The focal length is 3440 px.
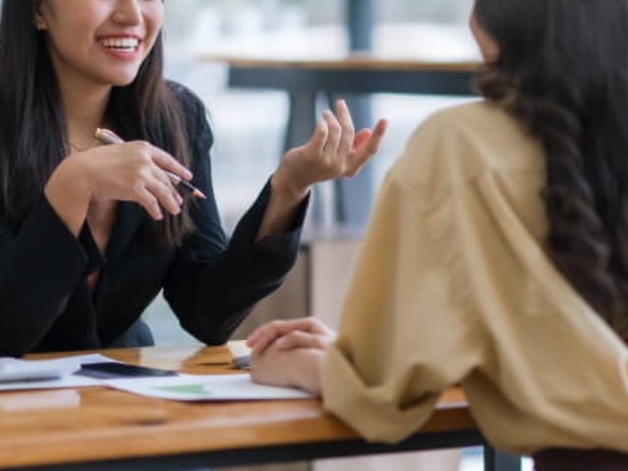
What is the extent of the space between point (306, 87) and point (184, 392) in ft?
13.2

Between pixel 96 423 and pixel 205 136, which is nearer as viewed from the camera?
pixel 96 423

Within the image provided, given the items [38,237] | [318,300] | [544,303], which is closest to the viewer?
[544,303]

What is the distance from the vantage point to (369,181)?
359 inches

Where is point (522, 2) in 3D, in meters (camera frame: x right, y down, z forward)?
(0.21, -0.23, 3.41)

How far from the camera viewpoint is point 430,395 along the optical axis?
3430mm

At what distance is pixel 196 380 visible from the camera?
398 centimetres

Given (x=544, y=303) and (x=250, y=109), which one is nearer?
(x=544, y=303)

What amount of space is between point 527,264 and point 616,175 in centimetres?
15

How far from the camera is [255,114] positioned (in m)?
9.65

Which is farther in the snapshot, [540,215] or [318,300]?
[318,300]

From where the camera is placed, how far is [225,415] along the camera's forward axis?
139 inches

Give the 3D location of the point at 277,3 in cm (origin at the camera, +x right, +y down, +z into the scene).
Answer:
(-10, -65, 972)

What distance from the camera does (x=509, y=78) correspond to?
3.45 m

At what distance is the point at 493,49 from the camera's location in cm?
348

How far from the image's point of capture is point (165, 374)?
4.08 meters

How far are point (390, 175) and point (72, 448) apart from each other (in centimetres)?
43

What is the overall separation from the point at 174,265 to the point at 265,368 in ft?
3.48

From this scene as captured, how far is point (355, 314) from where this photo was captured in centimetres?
348

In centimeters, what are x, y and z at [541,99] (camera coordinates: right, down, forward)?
(22, -13, 338)

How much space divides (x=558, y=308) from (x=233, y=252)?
1499 mm

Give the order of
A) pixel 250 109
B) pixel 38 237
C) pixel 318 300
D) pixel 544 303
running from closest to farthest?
pixel 544 303, pixel 38 237, pixel 318 300, pixel 250 109

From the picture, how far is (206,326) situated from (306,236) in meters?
2.71
